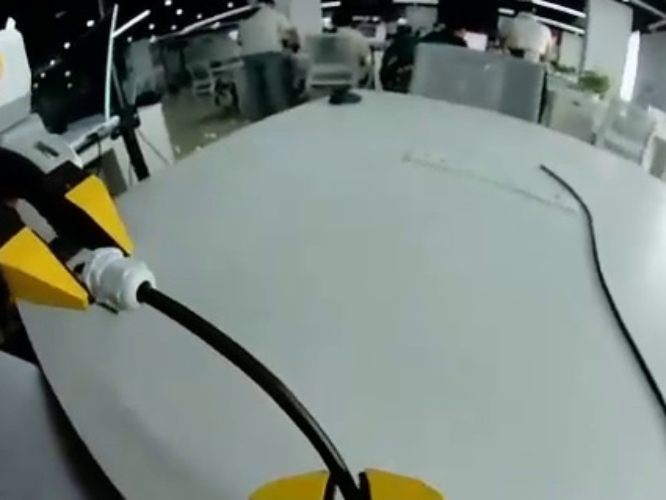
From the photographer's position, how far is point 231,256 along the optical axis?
351 millimetres

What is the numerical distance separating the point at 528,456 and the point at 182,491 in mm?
233

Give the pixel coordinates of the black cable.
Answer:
[243, 369]

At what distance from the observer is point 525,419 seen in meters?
0.182

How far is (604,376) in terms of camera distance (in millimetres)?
196

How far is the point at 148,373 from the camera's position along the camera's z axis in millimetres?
233

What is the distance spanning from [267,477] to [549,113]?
11.497 feet

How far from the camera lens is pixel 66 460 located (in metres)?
0.165

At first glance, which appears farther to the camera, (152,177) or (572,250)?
(152,177)

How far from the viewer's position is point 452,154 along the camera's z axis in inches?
22.30

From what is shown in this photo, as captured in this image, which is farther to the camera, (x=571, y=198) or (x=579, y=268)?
(x=571, y=198)

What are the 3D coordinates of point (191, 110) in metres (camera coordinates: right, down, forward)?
(-2.032, -2.141, 4.297)

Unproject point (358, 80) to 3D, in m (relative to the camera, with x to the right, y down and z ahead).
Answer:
(0.219, -1.555, 2.740)

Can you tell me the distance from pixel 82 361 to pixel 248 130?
0.660 metres

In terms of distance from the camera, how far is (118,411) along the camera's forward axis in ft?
0.668

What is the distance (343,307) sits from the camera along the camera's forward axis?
0.918 feet

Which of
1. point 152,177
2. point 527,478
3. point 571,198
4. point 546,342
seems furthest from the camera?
point 152,177

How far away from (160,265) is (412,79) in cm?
104.0
